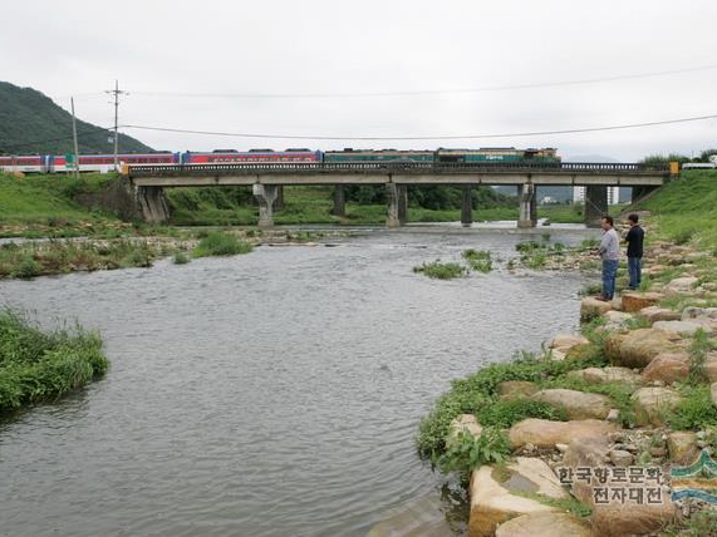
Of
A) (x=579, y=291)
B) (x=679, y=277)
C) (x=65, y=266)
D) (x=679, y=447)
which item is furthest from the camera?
(x=65, y=266)

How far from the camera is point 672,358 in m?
9.83

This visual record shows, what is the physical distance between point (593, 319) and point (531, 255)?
74.7 ft

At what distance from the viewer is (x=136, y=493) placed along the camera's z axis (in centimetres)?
889

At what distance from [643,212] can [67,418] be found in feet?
202

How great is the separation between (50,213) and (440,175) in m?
41.8

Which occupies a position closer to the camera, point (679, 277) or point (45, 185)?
point (679, 277)

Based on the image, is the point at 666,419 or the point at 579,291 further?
the point at 579,291

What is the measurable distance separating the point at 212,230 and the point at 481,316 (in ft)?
164

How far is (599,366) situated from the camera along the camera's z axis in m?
11.8

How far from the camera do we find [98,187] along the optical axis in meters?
77.4

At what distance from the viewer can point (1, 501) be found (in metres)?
8.80

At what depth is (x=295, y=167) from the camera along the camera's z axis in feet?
241

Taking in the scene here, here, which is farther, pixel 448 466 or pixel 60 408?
pixel 60 408

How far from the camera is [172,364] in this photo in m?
15.5

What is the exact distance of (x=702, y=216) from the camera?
147 ft

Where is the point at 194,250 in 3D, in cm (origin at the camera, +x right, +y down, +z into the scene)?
(-1146, -127, 4423)

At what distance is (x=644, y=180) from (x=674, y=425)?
67.7 metres

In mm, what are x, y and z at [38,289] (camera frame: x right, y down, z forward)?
(-13965, 904, 27804)

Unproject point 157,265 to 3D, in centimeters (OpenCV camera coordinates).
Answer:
(-1192, -19, 3771)

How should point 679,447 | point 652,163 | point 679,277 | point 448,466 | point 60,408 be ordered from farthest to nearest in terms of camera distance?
point 652,163, point 679,277, point 60,408, point 448,466, point 679,447

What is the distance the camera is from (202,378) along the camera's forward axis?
47.0 ft

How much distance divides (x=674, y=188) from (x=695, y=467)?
65.9 m
